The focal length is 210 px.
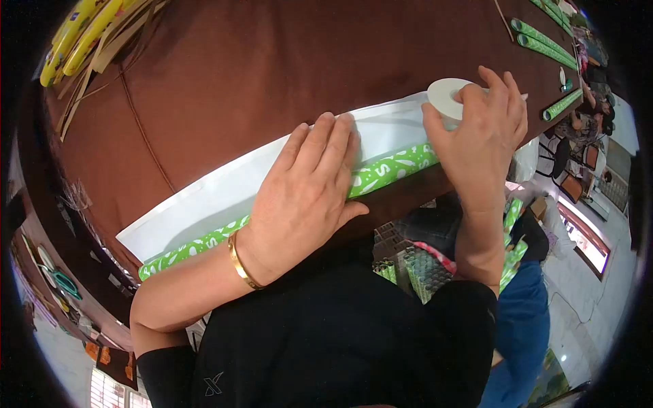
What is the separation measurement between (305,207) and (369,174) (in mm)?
87

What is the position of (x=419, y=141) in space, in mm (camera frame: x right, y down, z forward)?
(115, -76, 231)

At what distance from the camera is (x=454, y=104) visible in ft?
0.57

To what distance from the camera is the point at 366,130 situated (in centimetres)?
21.7

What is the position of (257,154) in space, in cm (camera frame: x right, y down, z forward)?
(-6.9, -4.9, 19.9)

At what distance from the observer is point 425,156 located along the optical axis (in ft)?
0.72

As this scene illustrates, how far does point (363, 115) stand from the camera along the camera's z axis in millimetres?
206

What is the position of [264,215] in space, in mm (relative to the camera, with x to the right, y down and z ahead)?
(-50, 10, 164)

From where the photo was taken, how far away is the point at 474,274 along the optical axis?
0.23 m

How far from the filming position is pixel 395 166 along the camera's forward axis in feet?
0.71

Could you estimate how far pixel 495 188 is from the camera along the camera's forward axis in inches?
5.68

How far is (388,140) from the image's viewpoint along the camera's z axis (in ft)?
0.74

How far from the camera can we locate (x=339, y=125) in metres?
0.19

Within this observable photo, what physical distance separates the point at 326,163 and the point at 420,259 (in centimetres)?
83.3
